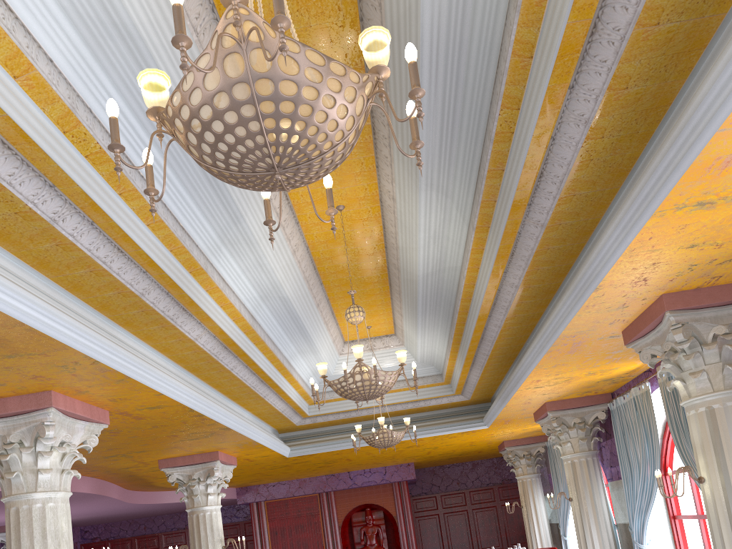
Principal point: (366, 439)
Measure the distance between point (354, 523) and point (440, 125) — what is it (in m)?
13.7

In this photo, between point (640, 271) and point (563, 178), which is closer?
point (563, 178)

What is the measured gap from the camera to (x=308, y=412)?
11.7 meters

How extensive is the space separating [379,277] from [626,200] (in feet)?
15.6

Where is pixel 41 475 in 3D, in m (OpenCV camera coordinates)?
(-3.05, 0.34, 5.75)

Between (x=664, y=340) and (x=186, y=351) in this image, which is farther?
(x=186, y=351)

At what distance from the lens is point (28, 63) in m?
3.04

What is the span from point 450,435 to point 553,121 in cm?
885

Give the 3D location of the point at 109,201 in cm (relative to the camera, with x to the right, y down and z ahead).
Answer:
(-171, -159, 409)

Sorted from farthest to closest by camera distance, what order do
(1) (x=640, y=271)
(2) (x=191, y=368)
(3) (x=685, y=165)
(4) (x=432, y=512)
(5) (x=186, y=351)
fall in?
1. (4) (x=432, y=512)
2. (2) (x=191, y=368)
3. (5) (x=186, y=351)
4. (1) (x=640, y=271)
5. (3) (x=685, y=165)

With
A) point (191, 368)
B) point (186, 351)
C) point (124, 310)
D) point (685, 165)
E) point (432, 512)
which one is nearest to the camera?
point (685, 165)

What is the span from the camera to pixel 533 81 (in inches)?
140

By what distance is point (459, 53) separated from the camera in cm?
379

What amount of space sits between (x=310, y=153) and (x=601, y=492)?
905 centimetres

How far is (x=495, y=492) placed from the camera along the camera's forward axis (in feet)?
61.3

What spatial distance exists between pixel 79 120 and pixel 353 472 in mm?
13702

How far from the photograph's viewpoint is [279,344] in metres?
8.53

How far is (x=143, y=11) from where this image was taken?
3310 millimetres

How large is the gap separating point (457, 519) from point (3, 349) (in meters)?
15.6

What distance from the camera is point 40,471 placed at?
567 centimetres

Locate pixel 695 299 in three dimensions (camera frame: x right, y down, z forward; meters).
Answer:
(2.79, -1.19, 5.20)

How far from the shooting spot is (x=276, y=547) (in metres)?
17.1

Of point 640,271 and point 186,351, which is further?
point 186,351
